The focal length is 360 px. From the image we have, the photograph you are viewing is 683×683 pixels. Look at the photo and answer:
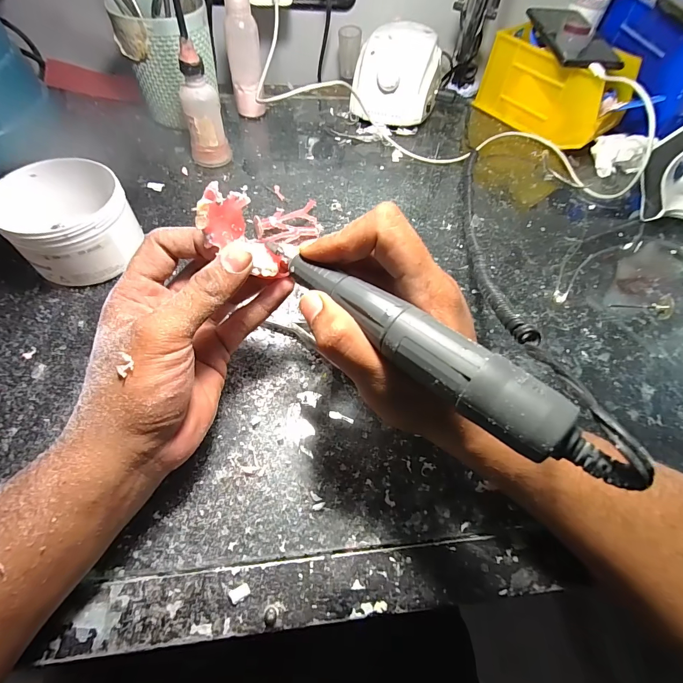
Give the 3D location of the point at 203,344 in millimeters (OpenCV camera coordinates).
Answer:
(-85, 2, 220)

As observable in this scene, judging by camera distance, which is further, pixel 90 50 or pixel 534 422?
pixel 90 50

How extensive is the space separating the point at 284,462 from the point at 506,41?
56.6 cm

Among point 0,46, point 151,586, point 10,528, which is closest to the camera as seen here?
point 10,528

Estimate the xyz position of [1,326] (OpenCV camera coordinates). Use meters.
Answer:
(-0.267, -0.012, 0.282)

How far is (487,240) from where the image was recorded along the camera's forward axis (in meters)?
0.379

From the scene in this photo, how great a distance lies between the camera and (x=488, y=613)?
2.769 ft

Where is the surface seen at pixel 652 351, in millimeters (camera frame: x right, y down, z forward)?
(274, 9, 315)

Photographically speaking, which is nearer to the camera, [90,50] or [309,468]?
[309,468]

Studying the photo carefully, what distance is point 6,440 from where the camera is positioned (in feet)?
0.779

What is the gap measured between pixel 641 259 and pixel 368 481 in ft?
1.491

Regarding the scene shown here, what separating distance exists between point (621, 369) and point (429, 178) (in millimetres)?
285

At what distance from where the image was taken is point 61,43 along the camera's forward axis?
1.611 ft

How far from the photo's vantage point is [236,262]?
0.191 metres

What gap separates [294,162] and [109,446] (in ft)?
1.230

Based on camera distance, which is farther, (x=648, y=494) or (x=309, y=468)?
(x=309, y=468)

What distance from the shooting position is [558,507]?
187 millimetres

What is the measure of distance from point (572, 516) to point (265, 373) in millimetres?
211

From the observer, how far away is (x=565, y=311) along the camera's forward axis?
0.332 meters

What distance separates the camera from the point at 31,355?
0.271 m

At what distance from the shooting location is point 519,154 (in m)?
0.476

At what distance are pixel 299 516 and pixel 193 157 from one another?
39.7 cm

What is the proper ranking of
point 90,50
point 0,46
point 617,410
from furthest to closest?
point 90,50 → point 0,46 → point 617,410
